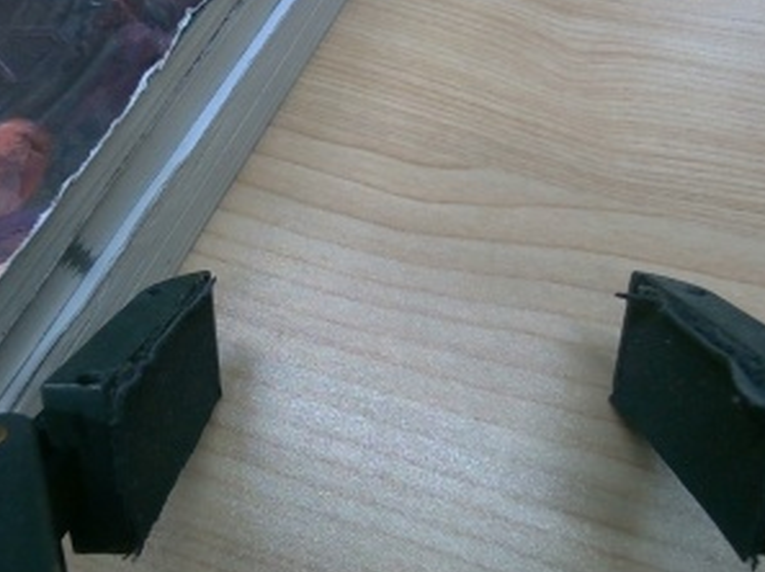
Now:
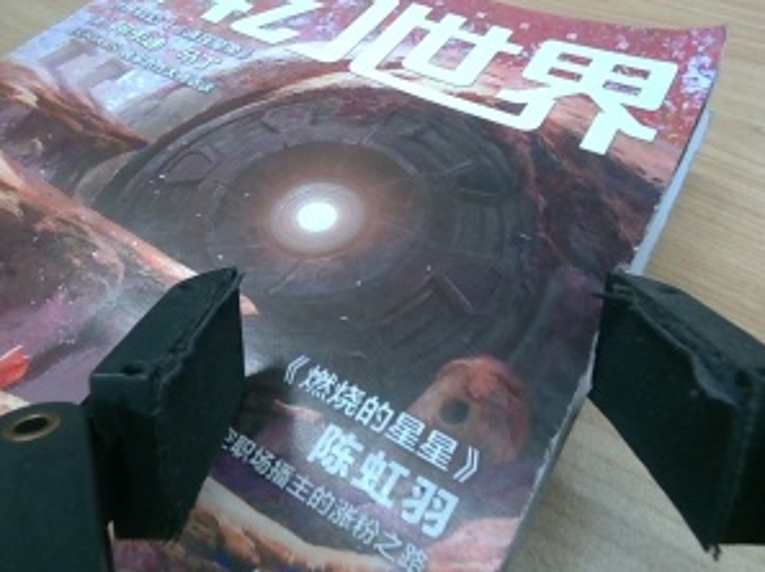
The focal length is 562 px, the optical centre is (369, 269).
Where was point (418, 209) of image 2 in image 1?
out of view
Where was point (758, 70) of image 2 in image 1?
out of view
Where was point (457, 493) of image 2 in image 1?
out of view
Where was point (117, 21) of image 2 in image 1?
out of view
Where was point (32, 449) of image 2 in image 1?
on the gripper
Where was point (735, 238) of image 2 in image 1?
[410, 24]
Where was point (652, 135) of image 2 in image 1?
out of view
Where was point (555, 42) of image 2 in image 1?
out of view
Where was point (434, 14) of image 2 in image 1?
out of view
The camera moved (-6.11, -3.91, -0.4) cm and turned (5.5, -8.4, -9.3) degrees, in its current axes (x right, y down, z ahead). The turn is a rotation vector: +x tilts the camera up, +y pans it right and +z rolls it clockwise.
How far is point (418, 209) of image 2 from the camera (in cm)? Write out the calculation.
In image 1: out of view, so can't triangulate
Depth by eye ≈ 12.7 cm
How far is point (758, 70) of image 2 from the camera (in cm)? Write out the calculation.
In image 1: out of view, so can't triangulate
Depth by eye ≈ 20.1 cm
